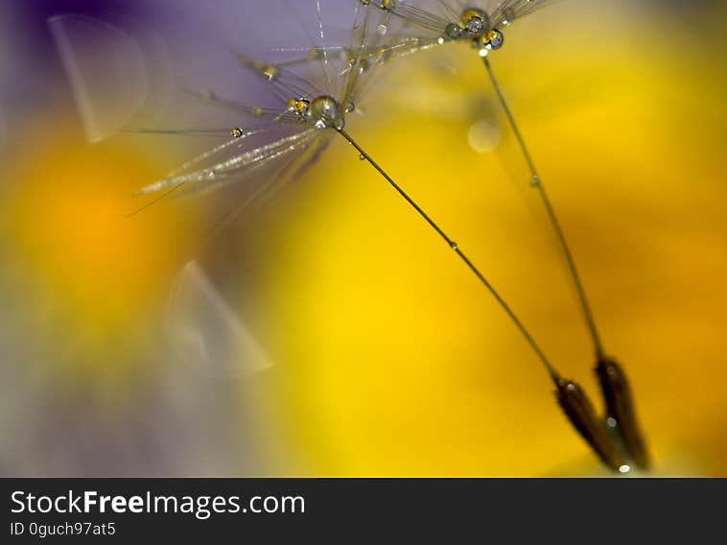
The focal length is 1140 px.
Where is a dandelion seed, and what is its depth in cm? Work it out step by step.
Pixel: (493, 38)
Endpoints: (501, 0), (635, 461)
Apparent size = √((635 − 501)² + (461 − 0)²) = 480 px
Actual size ≈ 1.4 cm
Distance from the camera = focal length × actual size / apparent size = 1140 × 1.4 / 480 = 3.3 cm
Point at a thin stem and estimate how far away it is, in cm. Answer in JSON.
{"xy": [550, 212], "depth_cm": 3.5}
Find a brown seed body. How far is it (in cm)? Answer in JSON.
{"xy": [621, 409], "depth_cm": 3.1}
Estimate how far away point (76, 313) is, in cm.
3.9
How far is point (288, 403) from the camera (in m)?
0.040
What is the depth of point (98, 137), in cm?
3.8
